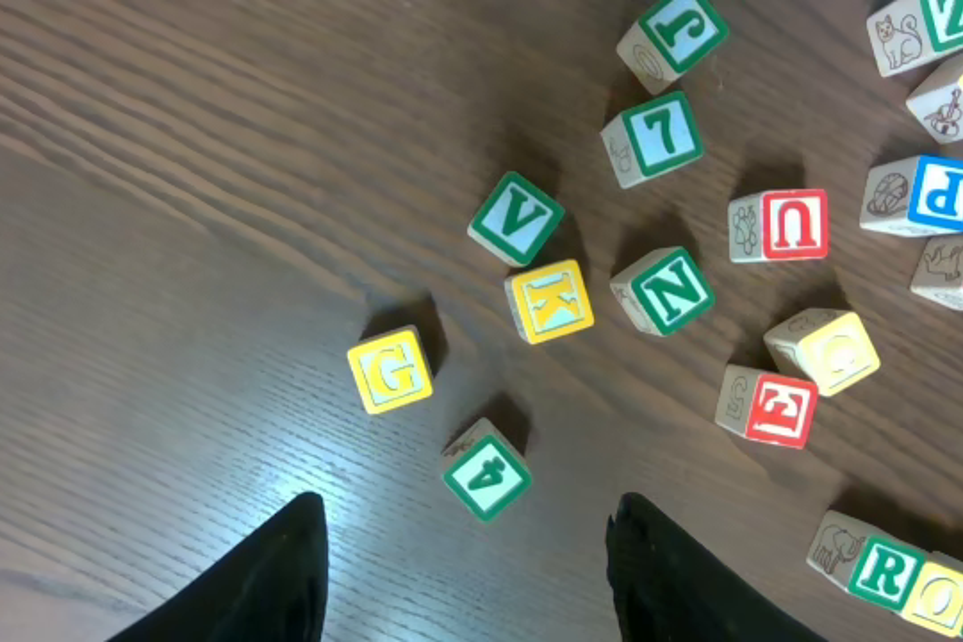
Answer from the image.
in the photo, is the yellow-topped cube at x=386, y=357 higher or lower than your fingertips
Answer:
The yellow-topped cube at x=386, y=357 is higher in the photo.
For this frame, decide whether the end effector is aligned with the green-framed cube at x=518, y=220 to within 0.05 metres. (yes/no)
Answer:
Yes
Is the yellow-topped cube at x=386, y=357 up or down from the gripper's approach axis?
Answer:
Go down.
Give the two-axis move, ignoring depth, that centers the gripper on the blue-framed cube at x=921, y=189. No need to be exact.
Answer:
0.20 metres right and 0.01 metres up.
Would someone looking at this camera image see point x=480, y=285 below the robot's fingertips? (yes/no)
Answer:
No.
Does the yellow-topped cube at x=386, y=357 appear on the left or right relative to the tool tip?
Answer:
My answer: left.
